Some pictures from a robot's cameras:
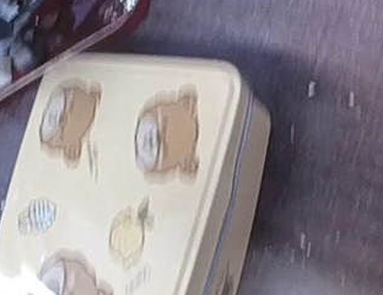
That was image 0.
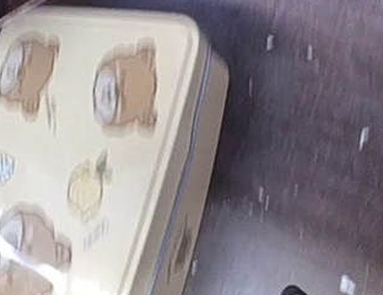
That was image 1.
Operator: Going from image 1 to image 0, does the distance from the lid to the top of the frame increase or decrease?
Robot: Increase.
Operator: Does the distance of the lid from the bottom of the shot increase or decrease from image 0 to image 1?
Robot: Increase.
